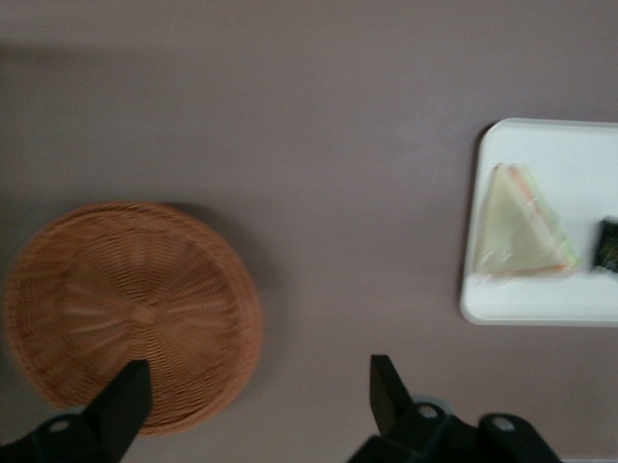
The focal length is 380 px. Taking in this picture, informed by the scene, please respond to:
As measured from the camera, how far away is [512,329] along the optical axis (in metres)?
0.52

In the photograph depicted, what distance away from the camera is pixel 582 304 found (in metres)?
0.52

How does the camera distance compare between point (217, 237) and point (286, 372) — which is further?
point (286, 372)

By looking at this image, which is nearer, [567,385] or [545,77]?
[545,77]

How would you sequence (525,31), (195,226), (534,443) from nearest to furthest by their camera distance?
(534,443) → (195,226) → (525,31)

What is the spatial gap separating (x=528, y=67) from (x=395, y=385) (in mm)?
485

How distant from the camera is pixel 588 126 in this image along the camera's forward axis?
1.552ft

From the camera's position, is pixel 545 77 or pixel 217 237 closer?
pixel 217 237

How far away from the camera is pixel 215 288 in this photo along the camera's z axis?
47.3 cm

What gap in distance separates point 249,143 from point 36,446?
39.7 centimetres

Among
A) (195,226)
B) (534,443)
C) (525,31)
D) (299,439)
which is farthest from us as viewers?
(299,439)

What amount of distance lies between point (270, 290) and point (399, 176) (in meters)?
0.22

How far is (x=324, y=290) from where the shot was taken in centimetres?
49.5

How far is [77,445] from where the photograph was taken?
9.2cm

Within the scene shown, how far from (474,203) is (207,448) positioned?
499mm

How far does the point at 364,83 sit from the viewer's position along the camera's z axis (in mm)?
449

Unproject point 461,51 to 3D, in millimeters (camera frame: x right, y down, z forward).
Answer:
(180, -223, 449)

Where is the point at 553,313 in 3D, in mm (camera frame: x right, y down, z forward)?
(337, 107, 518)

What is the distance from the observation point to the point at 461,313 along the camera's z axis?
0.51m

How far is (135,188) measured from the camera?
1.495ft

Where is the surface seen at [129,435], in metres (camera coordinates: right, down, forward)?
(-0.063, 0.069, 0.128)

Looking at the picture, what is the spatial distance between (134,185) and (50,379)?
0.840 feet

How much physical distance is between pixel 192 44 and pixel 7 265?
35.6cm
